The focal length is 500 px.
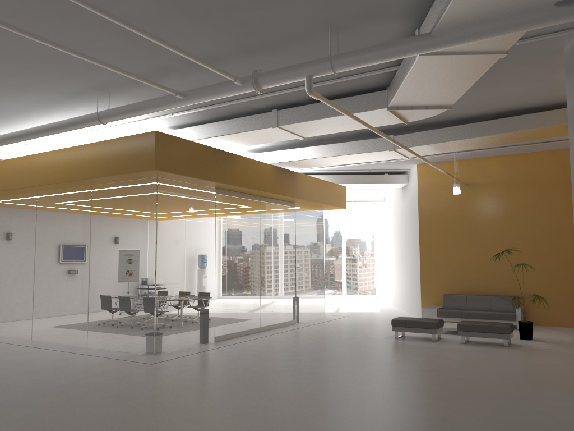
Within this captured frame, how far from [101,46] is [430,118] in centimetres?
626

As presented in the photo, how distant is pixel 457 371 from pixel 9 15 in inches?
303

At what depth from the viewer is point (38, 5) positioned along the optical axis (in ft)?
17.8

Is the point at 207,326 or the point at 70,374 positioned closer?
the point at 70,374

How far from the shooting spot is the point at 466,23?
16.6 feet

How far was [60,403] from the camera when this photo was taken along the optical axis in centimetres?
605

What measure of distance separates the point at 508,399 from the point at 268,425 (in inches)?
120

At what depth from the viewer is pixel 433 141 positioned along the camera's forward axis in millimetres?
10039

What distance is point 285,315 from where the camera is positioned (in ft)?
42.5

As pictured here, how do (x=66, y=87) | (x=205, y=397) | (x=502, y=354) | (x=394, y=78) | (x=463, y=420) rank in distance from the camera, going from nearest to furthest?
(x=463, y=420)
(x=205, y=397)
(x=394, y=78)
(x=66, y=87)
(x=502, y=354)

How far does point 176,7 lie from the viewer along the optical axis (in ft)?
17.9

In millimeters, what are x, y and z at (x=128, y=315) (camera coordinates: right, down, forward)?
(-3016, 1899, 9435)

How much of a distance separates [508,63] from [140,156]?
6103 mm

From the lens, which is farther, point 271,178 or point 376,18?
point 271,178

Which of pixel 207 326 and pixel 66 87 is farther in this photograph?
pixel 207 326

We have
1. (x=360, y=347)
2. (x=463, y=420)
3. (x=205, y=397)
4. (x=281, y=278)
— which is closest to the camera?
(x=463, y=420)

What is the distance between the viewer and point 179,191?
9800 mm

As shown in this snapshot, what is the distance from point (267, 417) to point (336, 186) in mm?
10023

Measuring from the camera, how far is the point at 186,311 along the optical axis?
9.80m

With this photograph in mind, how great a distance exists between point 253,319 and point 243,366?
3.67 meters

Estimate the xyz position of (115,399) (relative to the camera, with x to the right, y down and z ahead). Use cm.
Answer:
(-214, 230, 620)

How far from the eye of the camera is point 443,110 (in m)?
8.04

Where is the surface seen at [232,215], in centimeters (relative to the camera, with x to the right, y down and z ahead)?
(-124, -1, 1125)
